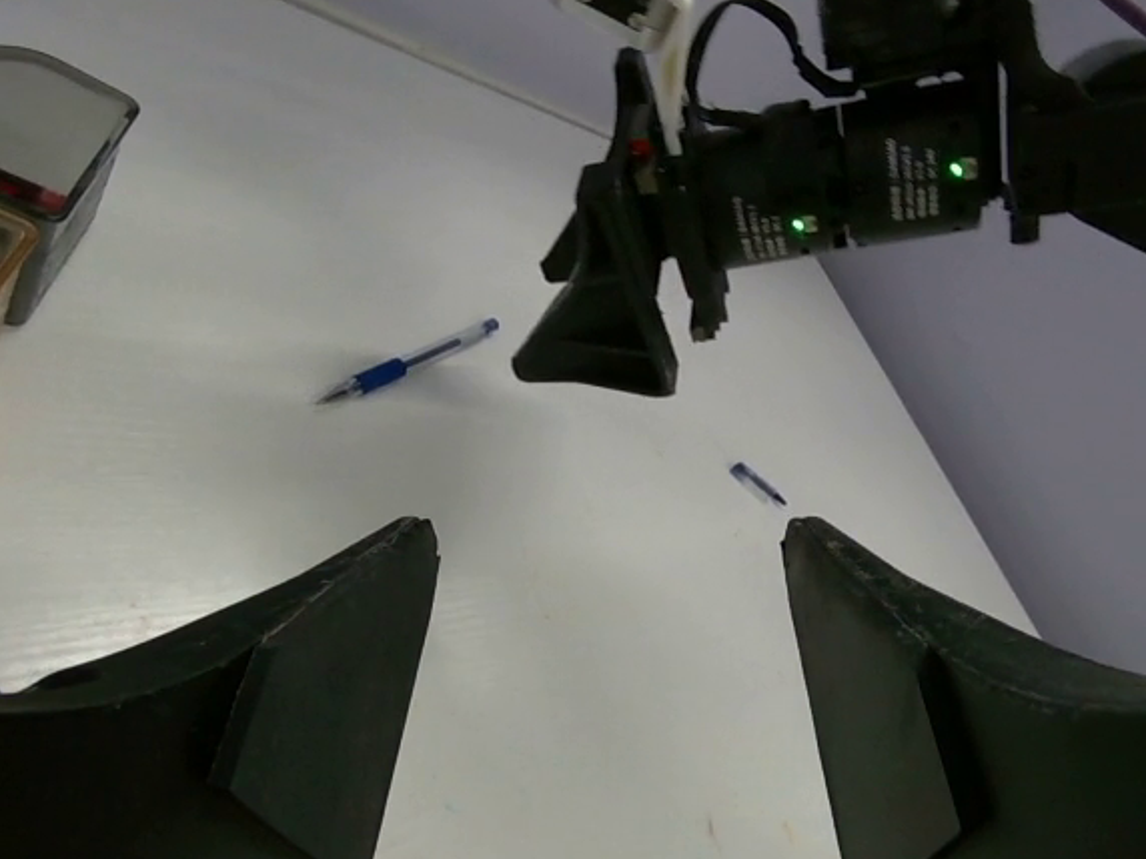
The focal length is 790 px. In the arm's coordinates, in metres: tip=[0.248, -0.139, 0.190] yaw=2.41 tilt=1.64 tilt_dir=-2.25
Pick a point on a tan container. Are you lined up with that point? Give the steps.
Tan container: pixel (17, 235)
Where the gripper would land, going straight down: (276, 811)
Offset right in the picture ~ -0.144 m
Offset up in the picture ~ 0.125 m
Picture right, in the arm's axes = (cos(yaw), sin(yaw)) = (cos(2.41), sin(2.41)) = (-0.744, 0.668)
Picture up, in the arm's axes = (-sin(yaw), cos(yaw)) = (-0.668, -0.744)
Move = offset right * picture right + offset up * picture up = -0.144 * (-0.744, 0.668) + 0.125 * (-0.668, -0.744) = (0.024, -0.189) m
New position = tip + move = (0.248, -0.139) + (0.024, -0.189) = (0.272, -0.328) m
Distance to move = sqrt(0.024**2 + (-0.189)**2) = 0.191 m
Lined up (within 0.02 m)? 0.191 >= 0.02, so no
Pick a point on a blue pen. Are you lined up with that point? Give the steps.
Blue pen: pixel (395, 369)
Where the gripper would land, going straight down: (276, 811)
Offset right in the picture ~ -0.010 m, ignoring height (the point only appears right of the landing spot because of the viewpoint)
Offset up in the picture ~ 0.203 m
Picture right, in the arm's axes = (cos(yaw), sin(yaw)) = (cos(2.41), sin(2.41)) = (-0.744, 0.668)
Picture up, in the arm's axes = (-sin(yaw), cos(yaw)) = (-0.668, -0.744)
Move = offset right * picture right + offset up * picture up = -0.010 * (-0.744, 0.668) + 0.203 * (-0.668, -0.744) = (-0.128, -0.158) m
New position = tip + move = (0.248, -0.139) + (-0.128, -0.158) = (0.120, -0.297) m
Distance to move = sqrt((-0.128)**2 + (-0.158)**2) = 0.203 m
Lined up (within 0.02 m)? 0.203 >= 0.02, so no
